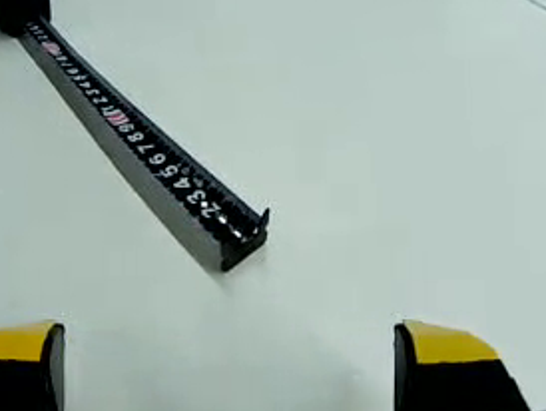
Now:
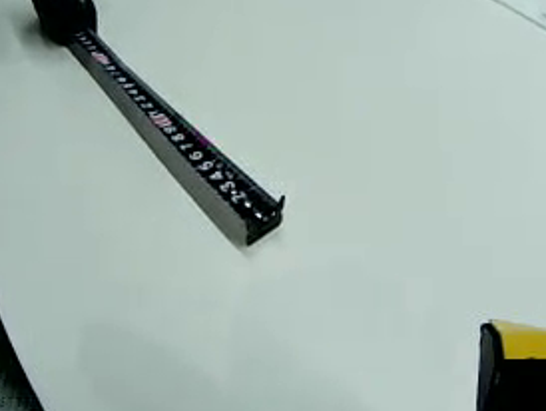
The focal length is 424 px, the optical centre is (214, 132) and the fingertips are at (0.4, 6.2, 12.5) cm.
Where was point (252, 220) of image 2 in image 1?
[229, 241]
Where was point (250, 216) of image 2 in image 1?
[226, 236]
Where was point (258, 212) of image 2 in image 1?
[236, 230]
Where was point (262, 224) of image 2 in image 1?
[241, 245]
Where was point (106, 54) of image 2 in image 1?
[58, 44]
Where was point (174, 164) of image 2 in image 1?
[131, 170]
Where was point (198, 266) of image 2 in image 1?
[167, 296]
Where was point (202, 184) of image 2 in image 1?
[165, 195]
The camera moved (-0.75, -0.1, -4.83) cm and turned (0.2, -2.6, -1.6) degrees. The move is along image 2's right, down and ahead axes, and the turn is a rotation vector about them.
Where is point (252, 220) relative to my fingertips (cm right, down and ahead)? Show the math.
Same point in image 1: (229, 241)
Lens distortion: small
Corrected for the turn = (229, 241) rotated by (-0.2, 2.6, 1.6) degrees = (245, 243)
Shift in y = 243 − 220 = 23 px
Pixels from centre = 243 − 132 = 111 px
Depth = (focal length × move down − pixels from centre × move ahead) / shift = (424 × (-0.1) − 111 × (-4.83)) / 23 = (-42.4 − (-536.13)) / 23 = 493.73 / 23 = 21.5 cm
Right of the camera ≈ 2.0 cm
Down from the camera ≈ 4.6 cm
Offset = (right, down, depth) − fingertips = (2.0, 4.6, 21.5) − (0.4, 6.2, 12.5) = (1.6, -1.6, 9.0) cm
Would closing now pinch that exact spot? no
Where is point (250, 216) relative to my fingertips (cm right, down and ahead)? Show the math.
Same point in image 1: (226, 236)
Lens distortion: small
Corrected for the turn = (226, 236) rotated by (-0.2, 2.6, 1.6) degrees = (242, 238)
Shift in y = 238 − 216 = 22 px
Pixels from centre = 238 − 132 = 106 px
Depth = (focal length × move down − pixels from centre × move ahead) / shift = (424 × (-0.1) − 106 × (-4.83)) / 22 = (-42.4 − (-511.98)) / 22 = 469.58 / 22 = 21.3 cm
Right of the camera = (x − centre x) × depth / focal length = (250 − 214) × 21.3 / 424 = 1.8 cm
Down from the camera = (y − centre y) × depth / focal length = (216 − 132) × 21.3 / 424 = 4.2 cm
Offset = (right, down, depth) − fingertips = (1.8, 4.2, 21.3) − (0.4, 6.2, 12.5) = (1.4, -2.0, 8.8) cm
Would closing now pinch that exact spot? no
